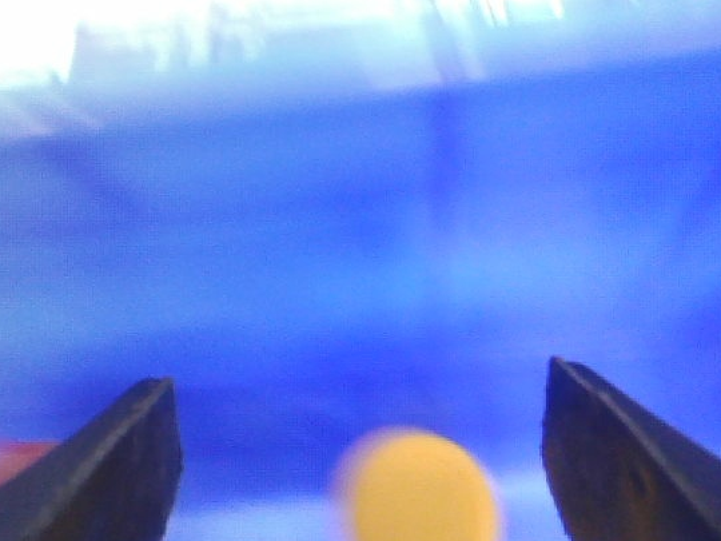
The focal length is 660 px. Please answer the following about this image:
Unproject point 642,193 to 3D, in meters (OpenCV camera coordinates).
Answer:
(0.071, -0.020, 0.167)

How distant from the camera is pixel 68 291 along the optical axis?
191 mm

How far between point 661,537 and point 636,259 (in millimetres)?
131

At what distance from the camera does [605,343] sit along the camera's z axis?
25.1 cm

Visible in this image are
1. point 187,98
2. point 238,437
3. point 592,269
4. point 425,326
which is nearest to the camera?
point 187,98

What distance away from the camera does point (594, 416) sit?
0.096 m

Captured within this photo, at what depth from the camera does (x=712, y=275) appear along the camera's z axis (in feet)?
0.689

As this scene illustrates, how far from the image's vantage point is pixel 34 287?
0.188 metres

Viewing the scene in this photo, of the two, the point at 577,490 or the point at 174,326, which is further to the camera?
the point at 174,326

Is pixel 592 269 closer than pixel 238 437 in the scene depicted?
Yes

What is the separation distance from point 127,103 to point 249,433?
16.7 cm

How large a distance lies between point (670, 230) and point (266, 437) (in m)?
0.171

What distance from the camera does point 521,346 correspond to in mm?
248

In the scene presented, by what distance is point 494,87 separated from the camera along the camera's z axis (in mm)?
132

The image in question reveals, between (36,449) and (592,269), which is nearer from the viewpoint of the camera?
(592,269)

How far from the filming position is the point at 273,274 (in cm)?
18.9

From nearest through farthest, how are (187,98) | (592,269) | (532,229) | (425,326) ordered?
(187,98)
(532,229)
(592,269)
(425,326)

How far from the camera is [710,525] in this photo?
0.070m

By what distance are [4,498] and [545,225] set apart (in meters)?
0.140

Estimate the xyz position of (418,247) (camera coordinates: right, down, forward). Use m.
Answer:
(0.016, -0.006, 0.182)

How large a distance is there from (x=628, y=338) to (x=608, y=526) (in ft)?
0.549

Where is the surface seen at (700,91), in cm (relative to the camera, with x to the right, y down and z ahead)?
(7.0, -3.7, 13.7)

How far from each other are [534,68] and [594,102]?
15 millimetres
